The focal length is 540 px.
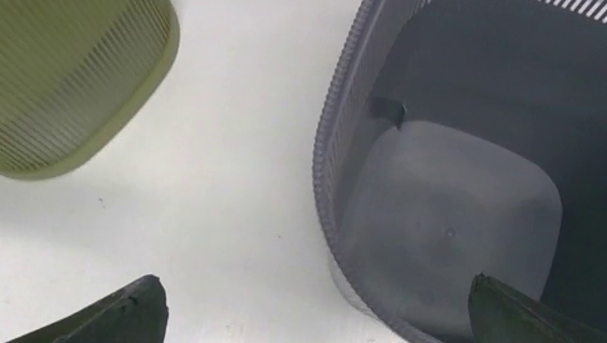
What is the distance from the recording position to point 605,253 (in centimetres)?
40.9

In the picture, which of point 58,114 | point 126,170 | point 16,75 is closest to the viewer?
point 16,75

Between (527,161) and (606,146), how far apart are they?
0.327ft

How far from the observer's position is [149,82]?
0.525m

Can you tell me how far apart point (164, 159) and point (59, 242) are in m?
0.122

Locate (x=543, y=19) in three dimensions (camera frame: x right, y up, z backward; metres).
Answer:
(0.157, 0.099, -0.351)

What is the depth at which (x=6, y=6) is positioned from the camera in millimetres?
340

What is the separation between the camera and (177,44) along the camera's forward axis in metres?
0.545

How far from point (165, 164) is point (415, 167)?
239 mm

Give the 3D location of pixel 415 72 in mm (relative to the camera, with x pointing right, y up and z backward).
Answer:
(89, 78, -430)

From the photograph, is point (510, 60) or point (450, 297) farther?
point (450, 297)

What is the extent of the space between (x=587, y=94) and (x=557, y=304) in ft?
0.595

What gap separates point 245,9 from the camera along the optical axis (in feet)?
1.845

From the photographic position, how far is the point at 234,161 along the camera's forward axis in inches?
20.35

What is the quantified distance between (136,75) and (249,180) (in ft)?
0.455

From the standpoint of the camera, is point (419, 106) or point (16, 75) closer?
point (16, 75)

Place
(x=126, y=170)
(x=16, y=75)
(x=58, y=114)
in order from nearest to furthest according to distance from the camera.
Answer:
(x=16, y=75) → (x=58, y=114) → (x=126, y=170)

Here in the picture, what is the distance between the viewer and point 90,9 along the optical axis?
39.9cm

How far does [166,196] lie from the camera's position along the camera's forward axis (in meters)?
0.505

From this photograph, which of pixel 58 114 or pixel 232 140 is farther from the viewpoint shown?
pixel 232 140

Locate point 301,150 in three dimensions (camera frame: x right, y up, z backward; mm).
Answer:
(-2, 20, -522)

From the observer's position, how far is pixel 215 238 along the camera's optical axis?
0.496 metres

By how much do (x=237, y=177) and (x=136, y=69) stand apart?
133 mm
